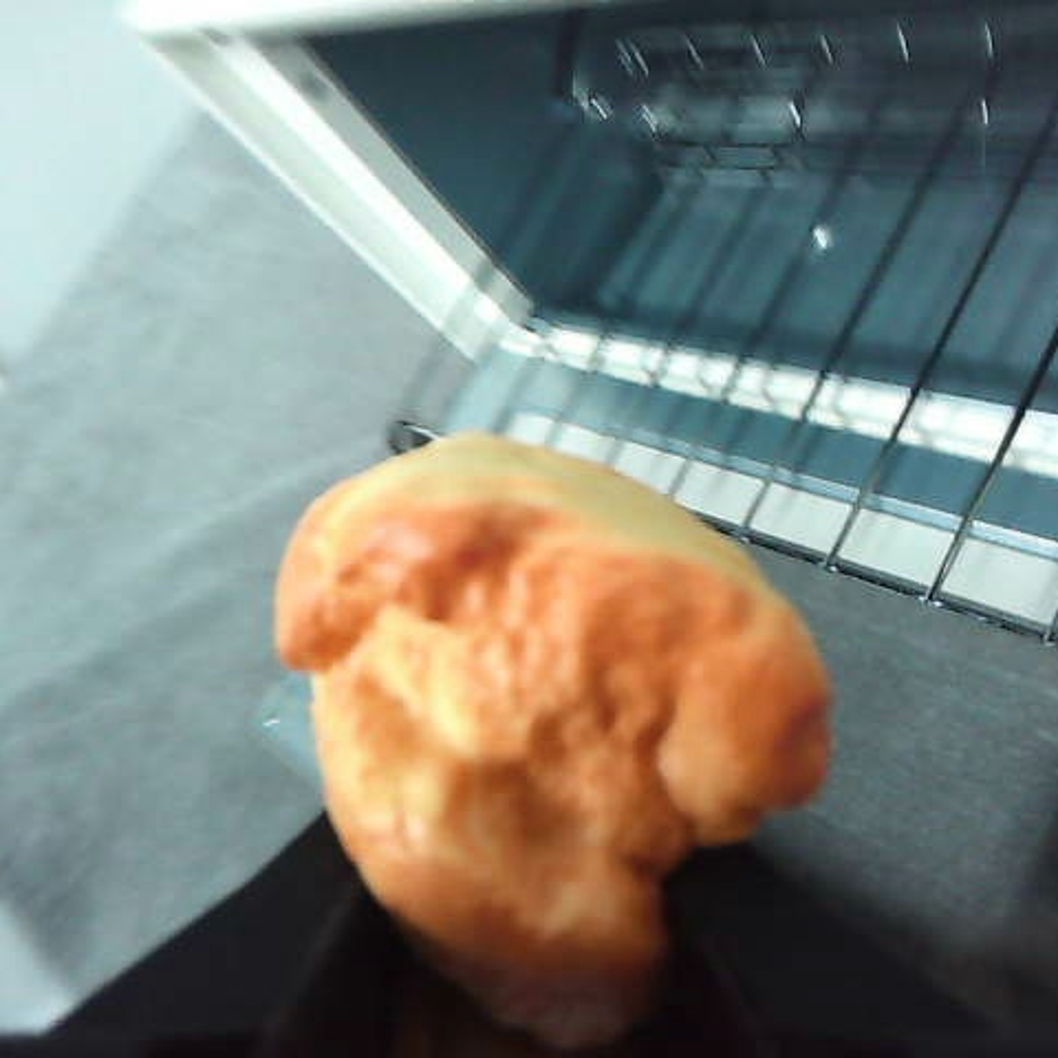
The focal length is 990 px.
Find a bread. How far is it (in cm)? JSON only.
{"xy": [571, 693], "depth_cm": 7.8}
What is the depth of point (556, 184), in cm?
36.1
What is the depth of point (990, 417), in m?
0.269
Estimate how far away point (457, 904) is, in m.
0.075
